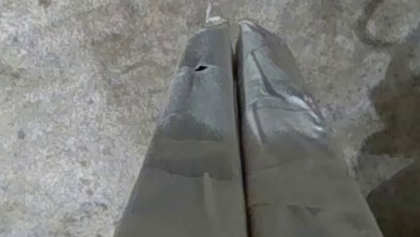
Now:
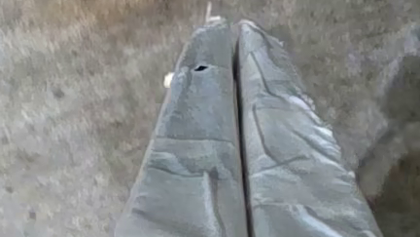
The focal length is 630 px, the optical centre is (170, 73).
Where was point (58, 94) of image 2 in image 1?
[44, 0]
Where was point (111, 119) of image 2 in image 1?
[107, 30]
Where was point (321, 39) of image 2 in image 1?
out of view
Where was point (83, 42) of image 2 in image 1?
out of view
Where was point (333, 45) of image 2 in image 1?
out of view
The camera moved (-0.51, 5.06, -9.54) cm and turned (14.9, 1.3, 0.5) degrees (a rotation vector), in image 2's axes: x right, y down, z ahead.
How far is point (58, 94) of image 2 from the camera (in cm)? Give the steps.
Same point in image 1: (44, 0)
Lens distortion: small
With the camera's turn undone = (44, 0) rotated by (-14.9, -1.3, -0.5) degrees = (29, 166)
Disparity in y = 166 - 94 = 72 px
Pixels from centre = 166 - 73 = 93 px
Depth = (focal length · move down - pixels from centre · move ahead) / disparity = (630 · 5.06 - 93 · (-9.54)) / 72 = (3187.8 - (-887.22)) / 72 = 4075.02 / 72 = 56.6 cm
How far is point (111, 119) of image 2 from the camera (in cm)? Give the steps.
Same point in image 1: (107, 30)
Lens distortion: small
With the camera's turn undone = (107, 30) rotated by (-14.9, -1.3, -0.5) degrees = (92, 196)
Disparity in y = 196 - 119 = 77 px
Pixels from centre = 196 - 73 = 123 px
Depth = (focal length · move down - pixels from centre · move ahead) / disparity = (630 · 5.06 - 123 · (-9.54)) / 77 = (3187.8 - (-1173.42)) / 77 = 4361.22 / 77 = 56.6 cm
